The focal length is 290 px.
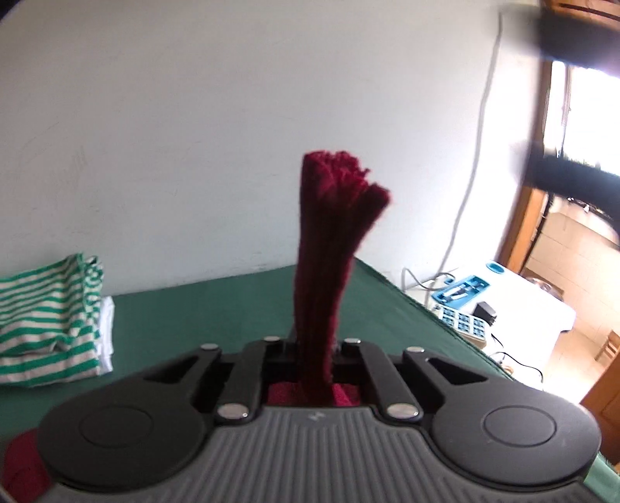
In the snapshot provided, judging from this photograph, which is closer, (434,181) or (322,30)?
(322,30)

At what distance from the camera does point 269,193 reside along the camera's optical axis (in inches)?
17.60

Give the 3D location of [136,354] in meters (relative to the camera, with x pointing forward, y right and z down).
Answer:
(0.274, -0.212, 0.113)

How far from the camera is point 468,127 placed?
2.065 ft

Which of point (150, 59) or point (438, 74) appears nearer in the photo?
point (150, 59)

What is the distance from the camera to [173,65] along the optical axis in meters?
0.280

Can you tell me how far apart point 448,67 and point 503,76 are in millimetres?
326

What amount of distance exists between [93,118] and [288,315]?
0.383m

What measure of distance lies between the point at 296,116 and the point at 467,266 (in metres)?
0.778

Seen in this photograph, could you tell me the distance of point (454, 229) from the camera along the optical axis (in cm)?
77.6

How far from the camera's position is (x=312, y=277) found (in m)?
0.089

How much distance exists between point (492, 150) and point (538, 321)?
0.535 m

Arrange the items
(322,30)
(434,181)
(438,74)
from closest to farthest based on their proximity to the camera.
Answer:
(322,30)
(438,74)
(434,181)

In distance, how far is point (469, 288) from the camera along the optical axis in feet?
2.503

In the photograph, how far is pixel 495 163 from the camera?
2.528 ft

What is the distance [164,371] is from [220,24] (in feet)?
1.374

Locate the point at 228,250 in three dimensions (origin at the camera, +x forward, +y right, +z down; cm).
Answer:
(45.2, -14.5, -1.2)

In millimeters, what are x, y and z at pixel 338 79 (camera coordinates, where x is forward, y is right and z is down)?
(412, 34, -295)

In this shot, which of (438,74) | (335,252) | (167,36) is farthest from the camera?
(438,74)

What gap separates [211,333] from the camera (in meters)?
0.333

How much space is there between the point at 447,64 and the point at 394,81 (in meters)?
0.193

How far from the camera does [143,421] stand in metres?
0.047

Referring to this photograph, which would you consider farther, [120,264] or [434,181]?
[434,181]
